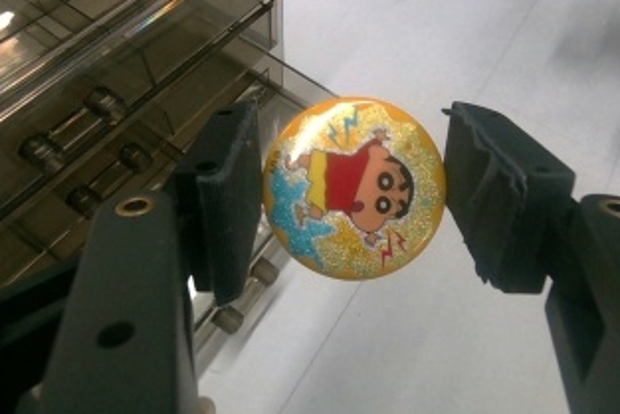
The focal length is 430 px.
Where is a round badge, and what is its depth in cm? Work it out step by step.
Location: (355, 169)
Opposite edges: (264, 188), (444, 188)
Span in the image = 444 - 264 = 180 px
Actual span ≈ 4.0 cm
Distance from the camera = focal length * actual span / span in the image = 430 * 4.0 / 180 = 9.6 cm
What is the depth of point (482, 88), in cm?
28.4
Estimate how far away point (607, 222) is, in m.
0.07
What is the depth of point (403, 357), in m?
0.20
